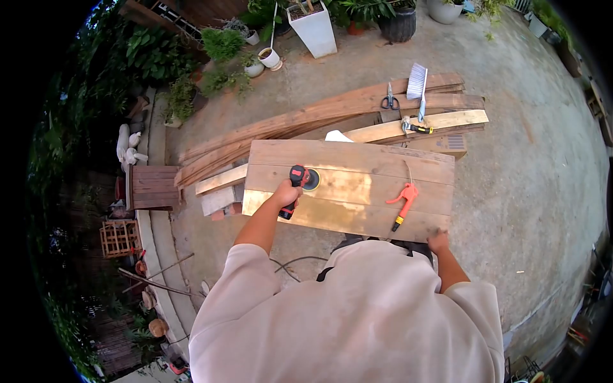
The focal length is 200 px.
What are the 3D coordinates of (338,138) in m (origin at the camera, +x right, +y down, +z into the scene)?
(0.061, -0.267, 0.798)

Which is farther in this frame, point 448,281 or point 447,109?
point 447,109

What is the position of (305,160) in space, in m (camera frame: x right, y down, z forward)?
(-0.078, -0.176, 0.826)

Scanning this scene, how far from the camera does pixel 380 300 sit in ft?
0.878

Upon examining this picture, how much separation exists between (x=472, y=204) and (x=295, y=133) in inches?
50.97

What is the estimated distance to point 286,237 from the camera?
1.644m

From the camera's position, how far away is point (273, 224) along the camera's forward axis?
51.6 centimetres

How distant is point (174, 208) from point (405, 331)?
296.9cm

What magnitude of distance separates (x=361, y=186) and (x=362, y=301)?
1.762 feet

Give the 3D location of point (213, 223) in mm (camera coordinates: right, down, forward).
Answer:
(-1189, 239, 1865)

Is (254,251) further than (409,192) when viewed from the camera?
No

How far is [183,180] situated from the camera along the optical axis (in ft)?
3.764

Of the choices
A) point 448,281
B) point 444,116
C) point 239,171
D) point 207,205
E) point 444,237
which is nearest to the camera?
point 448,281

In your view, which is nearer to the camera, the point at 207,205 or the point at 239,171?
the point at 239,171

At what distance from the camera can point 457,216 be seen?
3.805 feet

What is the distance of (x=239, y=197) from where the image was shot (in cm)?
121.4

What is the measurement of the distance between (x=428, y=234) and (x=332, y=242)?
909mm

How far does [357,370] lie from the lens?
6.21 inches

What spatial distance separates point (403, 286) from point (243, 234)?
0.382m

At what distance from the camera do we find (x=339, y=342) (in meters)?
0.197

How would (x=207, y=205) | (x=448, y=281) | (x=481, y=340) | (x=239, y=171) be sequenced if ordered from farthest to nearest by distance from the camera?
(x=207, y=205), (x=239, y=171), (x=448, y=281), (x=481, y=340)

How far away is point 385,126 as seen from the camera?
0.866m

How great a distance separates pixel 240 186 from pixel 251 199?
0.449 meters
